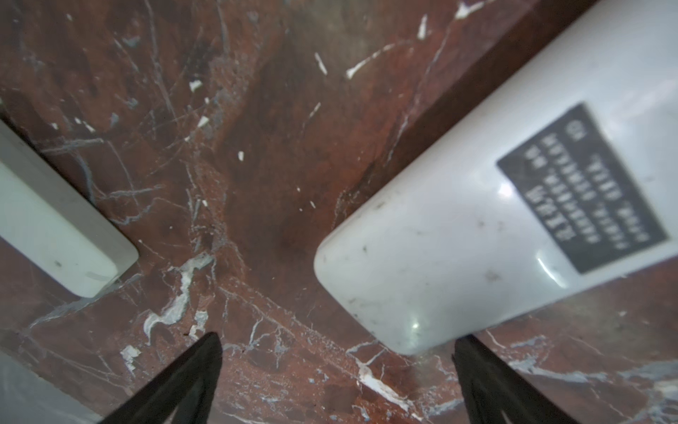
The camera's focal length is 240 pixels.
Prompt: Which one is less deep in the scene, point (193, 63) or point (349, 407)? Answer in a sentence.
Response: That would be point (193, 63).

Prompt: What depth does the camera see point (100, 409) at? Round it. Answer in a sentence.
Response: It's 0.30 m away.

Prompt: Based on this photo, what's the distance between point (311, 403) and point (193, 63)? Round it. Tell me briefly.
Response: Estimated: 0.19 m.

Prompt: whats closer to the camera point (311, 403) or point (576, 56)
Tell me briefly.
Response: Should be point (576, 56).

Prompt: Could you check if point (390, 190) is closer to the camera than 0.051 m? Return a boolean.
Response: False

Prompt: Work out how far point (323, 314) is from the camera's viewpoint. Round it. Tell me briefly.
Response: Roughly 0.12 m.

